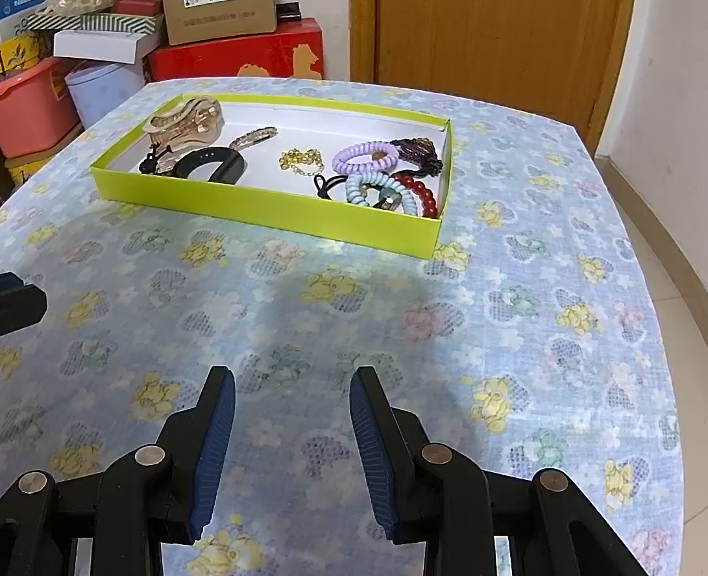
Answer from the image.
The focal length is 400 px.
**Question:** Give me the range from the camera to point (562,19). (in centimeters)
**Answer:** 85 centimeters

**Question:** From where the camera stands, is point (501,162) or point (306,391) closer?
**Answer:** point (306,391)

**Question:** What distance is point (459,8) from the camera at, in centimeters?
**Answer:** 83 centimeters

**Question:** I need to know: is point (40,438) over 40 centimeters from the camera?
**Answer:** no

